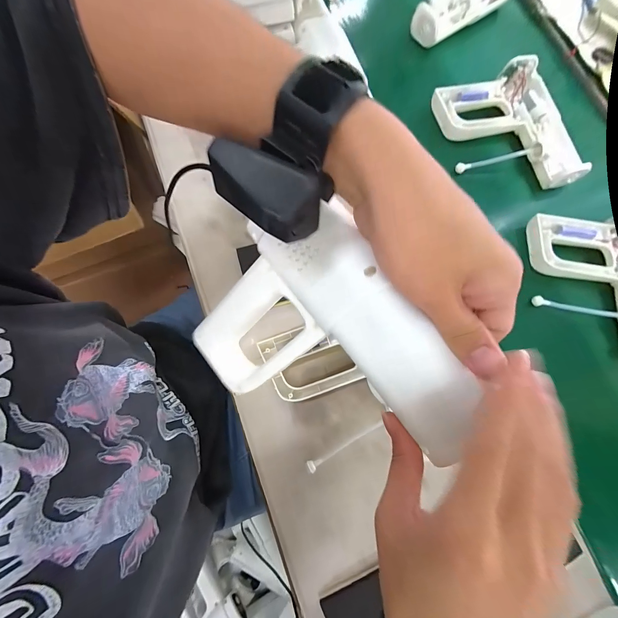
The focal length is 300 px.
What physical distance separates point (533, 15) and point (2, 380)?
37.88 inches

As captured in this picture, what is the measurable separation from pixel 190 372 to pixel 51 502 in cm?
27.9

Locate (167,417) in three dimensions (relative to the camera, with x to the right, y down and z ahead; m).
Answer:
(-0.186, 0.143, 0.390)

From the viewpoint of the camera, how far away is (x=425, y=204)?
0.473 ft

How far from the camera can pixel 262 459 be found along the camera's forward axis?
371 millimetres

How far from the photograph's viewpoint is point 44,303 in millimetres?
303

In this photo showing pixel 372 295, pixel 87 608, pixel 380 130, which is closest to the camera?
pixel 380 130

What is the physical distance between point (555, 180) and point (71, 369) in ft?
2.246

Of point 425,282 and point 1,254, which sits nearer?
point 425,282

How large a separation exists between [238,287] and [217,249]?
0.663ft

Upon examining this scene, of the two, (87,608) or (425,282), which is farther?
(87,608)

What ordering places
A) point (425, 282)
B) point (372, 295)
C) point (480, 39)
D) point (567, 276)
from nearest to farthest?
point (425, 282) → point (372, 295) → point (567, 276) → point (480, 39)

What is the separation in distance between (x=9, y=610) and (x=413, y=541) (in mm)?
229

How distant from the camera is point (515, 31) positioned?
22.80 inches

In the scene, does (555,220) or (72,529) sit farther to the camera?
(555,220)

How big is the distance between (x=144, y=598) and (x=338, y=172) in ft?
1.183

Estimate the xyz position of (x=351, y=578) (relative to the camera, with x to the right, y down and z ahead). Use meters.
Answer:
(0.050, 0.311, 0.344)

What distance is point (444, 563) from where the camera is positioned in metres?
0.129

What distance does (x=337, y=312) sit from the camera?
193 mm

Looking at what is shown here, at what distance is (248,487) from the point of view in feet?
1.626

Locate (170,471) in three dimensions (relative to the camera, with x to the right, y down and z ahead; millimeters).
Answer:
(-159, 187, 341)

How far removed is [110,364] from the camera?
0.337 m

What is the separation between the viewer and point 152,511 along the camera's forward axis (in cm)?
29.7
